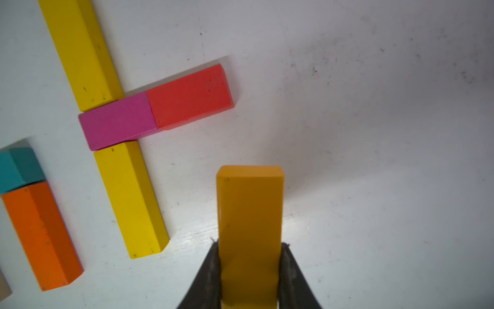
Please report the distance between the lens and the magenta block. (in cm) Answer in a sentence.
From the lens, the magenta block is about 13.5 centimeters away.
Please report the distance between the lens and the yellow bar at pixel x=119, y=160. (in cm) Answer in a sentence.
From the lens, the yellow bar at pixel x=119, y=160 is about 13.9 centimeters away.
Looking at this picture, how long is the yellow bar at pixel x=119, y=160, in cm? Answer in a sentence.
The span of the yellow bar at pixel x=119, y=160 along its longest direction is 8.9 centimeters.
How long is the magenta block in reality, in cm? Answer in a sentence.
At full length, the magenta block measures close to 5.8 centimeters.
